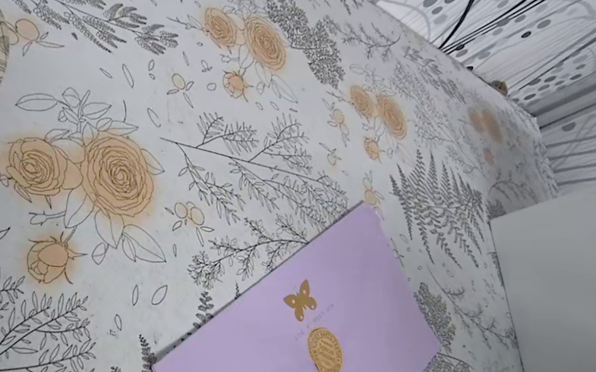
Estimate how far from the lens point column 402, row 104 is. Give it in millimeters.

498

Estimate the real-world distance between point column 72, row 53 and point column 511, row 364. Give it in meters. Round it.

0.41

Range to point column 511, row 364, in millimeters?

472

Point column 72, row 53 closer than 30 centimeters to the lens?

Yes

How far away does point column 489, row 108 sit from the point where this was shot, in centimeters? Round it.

66

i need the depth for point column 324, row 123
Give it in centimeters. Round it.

39

